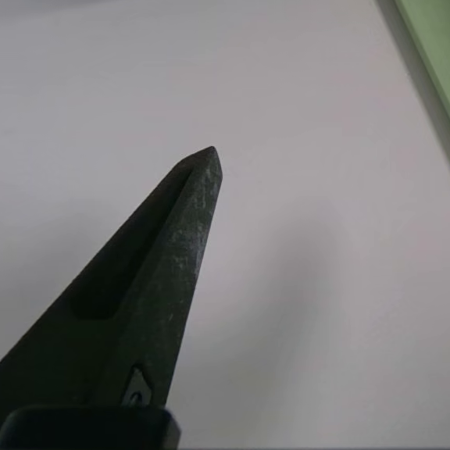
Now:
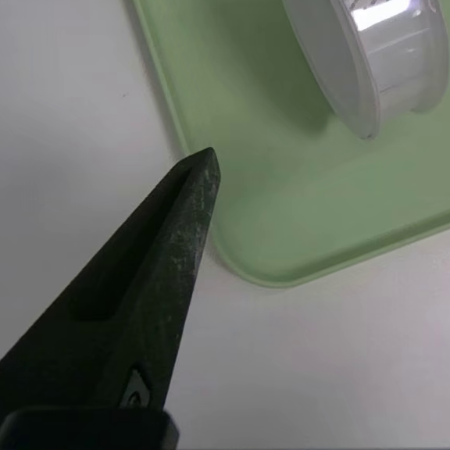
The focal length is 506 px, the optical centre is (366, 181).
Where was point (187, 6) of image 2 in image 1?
[442, 22]
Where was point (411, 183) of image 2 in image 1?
out of view
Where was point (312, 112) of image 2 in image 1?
out of view
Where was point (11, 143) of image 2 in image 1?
[302, 132]
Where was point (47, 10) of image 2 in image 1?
[327, 28]
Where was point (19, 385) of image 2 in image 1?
on the gripper
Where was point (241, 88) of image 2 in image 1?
out of view
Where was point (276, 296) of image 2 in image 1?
out of view
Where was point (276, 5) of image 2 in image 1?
out of view
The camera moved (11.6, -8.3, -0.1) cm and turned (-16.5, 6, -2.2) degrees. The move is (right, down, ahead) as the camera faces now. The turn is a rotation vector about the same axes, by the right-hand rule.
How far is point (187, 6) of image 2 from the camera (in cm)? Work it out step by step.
Same point in image 1: (442, 22)
Lens distortion: small
Without the rotation = (442, 22) rotated by (16.5, -6, 2.2) degrees = (405, -154)
Parallax in x = 405 - 187 = 218 px
Pixels from centre = 405 - 366 = 39 px
Depth = (focal length × move right - pixels from centre × move ahead) / parallax = (506 × 11.6 - 39 × (-0.1)) / 218 = (5869.6 - (-3.9)) / 218 = 5873.5 / 218 = 26.9 cm
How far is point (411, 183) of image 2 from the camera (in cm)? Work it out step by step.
Same point in image 1: out of view, so can't triangulate
Estimated depth ≈ 28.4 cm
